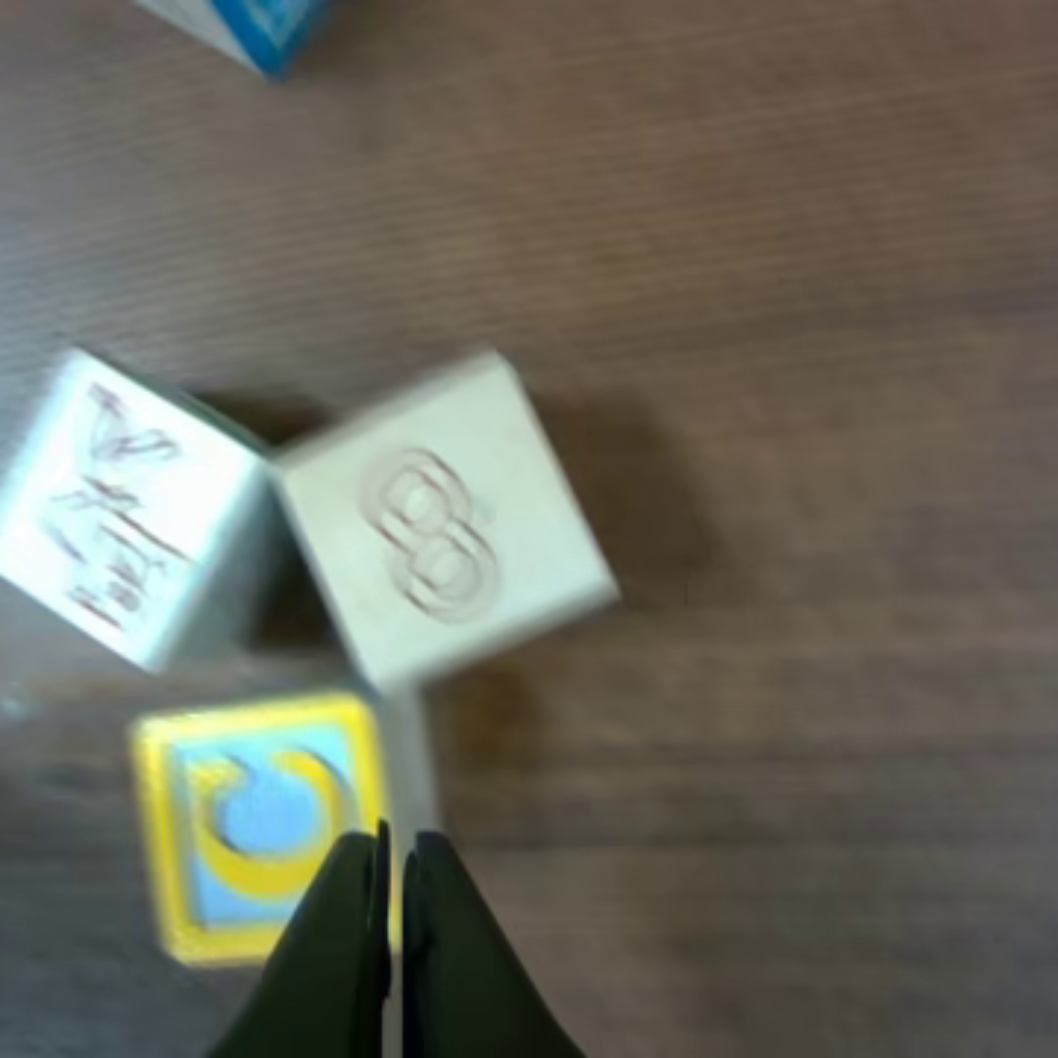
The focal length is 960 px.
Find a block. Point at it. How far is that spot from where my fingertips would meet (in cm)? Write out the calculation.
Where the fingertips would meet: at (391, 877), depth ~ 9.5 cm
Block: at (433, 509), depth ~ 10.8 cm
Forward = object depth - fingertip depth = 10.8 - 9.5 = 1.3 cm
Right of the fingertips ~ 0.5 cm
Down from the fingertips ~ -3.7 cm
Total distance = sqrt(forward**2 + right**2 + down**2) = sqrt(1.3**2 + 0.5**2 + (-3.7)**2) = 4.0 cm
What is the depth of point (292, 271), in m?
0.144
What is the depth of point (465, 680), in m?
0.137
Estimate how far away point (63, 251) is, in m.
0.152
